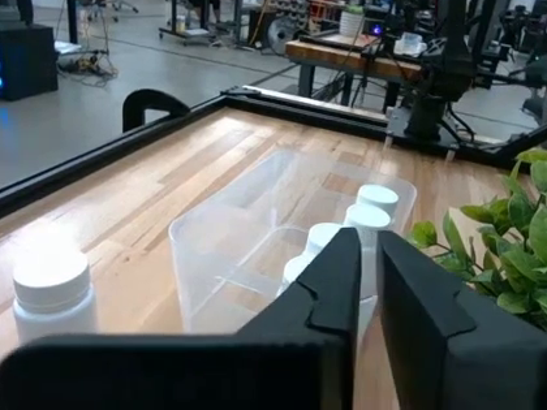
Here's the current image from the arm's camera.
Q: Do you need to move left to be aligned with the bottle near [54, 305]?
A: yep
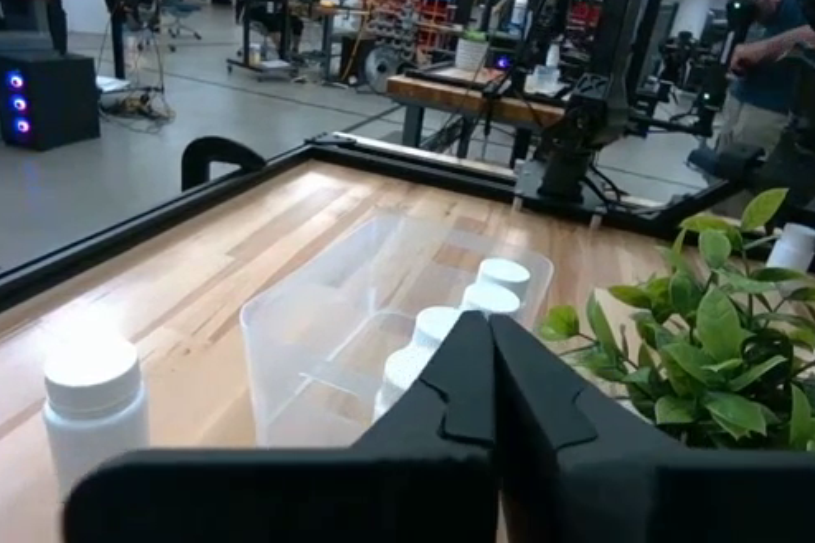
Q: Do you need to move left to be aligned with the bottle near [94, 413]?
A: yep
